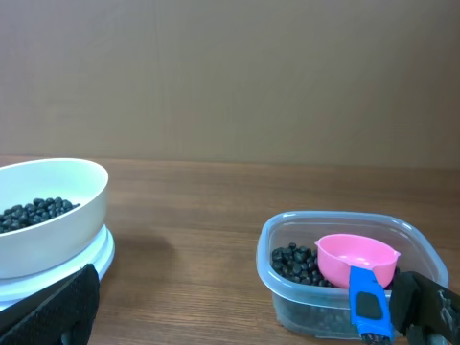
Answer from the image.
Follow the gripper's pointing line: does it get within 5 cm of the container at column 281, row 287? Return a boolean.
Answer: false
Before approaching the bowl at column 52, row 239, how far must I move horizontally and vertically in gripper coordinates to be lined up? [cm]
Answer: left: 17.9 cm, down: 9.9 cm
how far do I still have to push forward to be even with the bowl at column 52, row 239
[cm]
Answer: 15.4 cm
